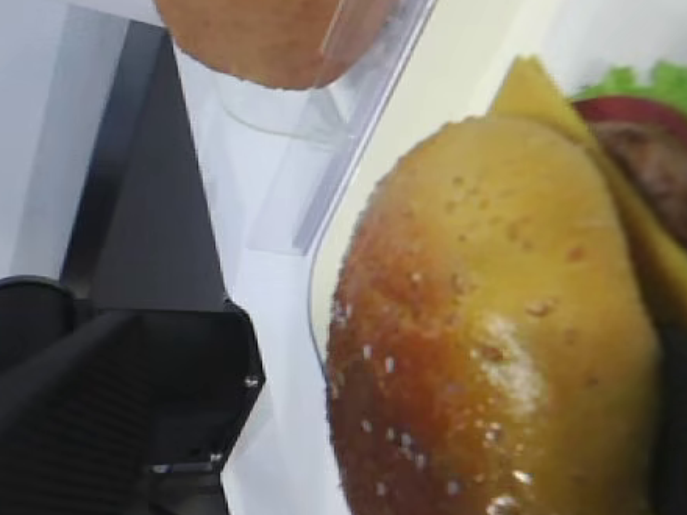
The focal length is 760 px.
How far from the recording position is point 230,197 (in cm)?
49.7

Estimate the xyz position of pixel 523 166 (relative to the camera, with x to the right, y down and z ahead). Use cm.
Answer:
(2.7, -1.3, 11.1)

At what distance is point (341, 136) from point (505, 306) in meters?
0.244

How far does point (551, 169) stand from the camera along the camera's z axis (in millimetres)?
110

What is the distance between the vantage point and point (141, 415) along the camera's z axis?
0.123 metres

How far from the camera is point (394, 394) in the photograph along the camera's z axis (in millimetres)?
117

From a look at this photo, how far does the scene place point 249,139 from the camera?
18.75 inches

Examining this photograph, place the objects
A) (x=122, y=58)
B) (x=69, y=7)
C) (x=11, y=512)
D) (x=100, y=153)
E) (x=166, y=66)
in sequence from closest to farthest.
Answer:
(x=11, y=512), (x=166, y=66), (x=122, y=58), (x=100, y=153), (x=69, y=7)

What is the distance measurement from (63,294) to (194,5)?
0.775 ft

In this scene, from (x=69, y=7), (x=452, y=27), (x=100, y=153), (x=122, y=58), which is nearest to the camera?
(x=452, y=27)

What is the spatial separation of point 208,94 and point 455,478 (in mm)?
502

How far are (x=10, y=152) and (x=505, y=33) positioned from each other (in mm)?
1362

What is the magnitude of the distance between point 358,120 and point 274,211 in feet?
0.236

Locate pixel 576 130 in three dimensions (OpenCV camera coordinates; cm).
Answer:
(4.3, -2.4, 13.8)

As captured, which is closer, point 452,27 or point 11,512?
point 11,512

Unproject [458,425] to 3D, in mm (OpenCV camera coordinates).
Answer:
(16, 23, 106)

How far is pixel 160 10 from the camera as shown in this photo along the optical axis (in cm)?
28.6

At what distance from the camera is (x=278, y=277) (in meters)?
0.410

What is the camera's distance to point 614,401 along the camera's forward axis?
10.1 centimetres

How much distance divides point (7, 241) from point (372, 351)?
155.7 cm

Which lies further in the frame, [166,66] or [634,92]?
[166,66]

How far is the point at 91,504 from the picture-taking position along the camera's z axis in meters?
0.107

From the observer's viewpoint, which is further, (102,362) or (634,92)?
(634,92)
